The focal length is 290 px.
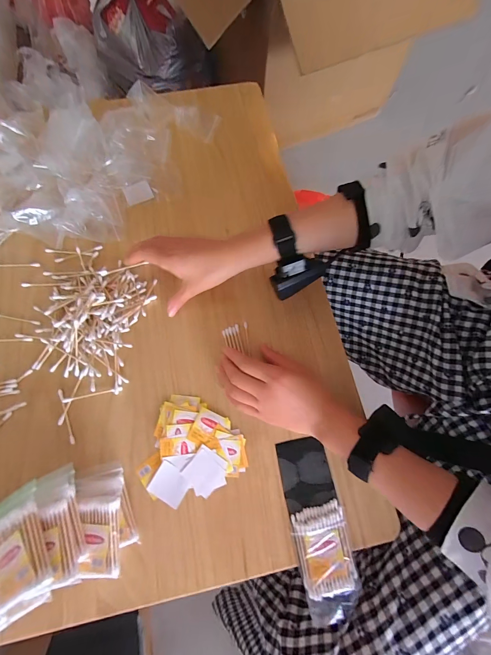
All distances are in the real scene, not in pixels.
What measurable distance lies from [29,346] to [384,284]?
0.51 metres

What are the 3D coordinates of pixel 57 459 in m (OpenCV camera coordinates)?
(-0.226, 0.158, 0.346)

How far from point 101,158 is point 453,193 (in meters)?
0.50

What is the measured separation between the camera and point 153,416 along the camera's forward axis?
37.1 centimetres

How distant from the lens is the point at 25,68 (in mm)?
1185

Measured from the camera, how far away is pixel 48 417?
36.5cm

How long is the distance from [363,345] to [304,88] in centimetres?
112.6

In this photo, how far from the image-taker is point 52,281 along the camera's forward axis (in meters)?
0.42

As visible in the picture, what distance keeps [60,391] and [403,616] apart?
465 mm

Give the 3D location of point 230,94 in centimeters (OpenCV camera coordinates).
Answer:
(-2.9, -44.5, 55.1)

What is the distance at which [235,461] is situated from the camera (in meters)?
0.35

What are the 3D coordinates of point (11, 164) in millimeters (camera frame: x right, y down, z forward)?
(-389, -271, 480)

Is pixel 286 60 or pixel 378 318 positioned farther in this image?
pixel 286 60

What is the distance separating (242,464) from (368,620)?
0.20m

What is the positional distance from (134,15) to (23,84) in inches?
21.11

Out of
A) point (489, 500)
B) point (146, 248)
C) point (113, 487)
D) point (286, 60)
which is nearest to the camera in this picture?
point (489, 500)

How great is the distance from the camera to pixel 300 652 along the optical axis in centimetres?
30.7

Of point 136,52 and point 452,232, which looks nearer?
point 452,232

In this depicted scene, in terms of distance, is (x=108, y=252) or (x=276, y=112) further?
(x=276, y=112)

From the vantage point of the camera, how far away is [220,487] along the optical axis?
0.35 m

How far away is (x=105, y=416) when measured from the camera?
0.37 m

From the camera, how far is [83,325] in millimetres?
391

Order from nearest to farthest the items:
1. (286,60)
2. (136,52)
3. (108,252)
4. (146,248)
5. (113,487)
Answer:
(113,487)
(146,248)
(108,252)
(286,60)
(136,52)
